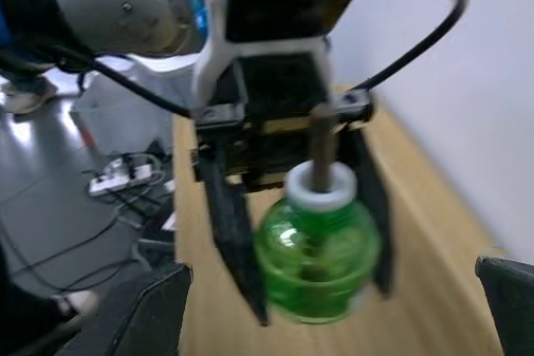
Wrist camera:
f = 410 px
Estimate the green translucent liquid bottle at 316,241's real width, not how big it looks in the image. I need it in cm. roughly 4.3 cm
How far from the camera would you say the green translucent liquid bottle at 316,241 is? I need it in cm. It's 13.8 cm away.
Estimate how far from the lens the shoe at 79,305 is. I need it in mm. It's 1063 mm away.
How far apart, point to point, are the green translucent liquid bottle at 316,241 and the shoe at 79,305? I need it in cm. approx 111.0 cm
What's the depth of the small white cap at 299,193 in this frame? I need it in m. The camera is 0.133 m from the small white cap at 299,193.
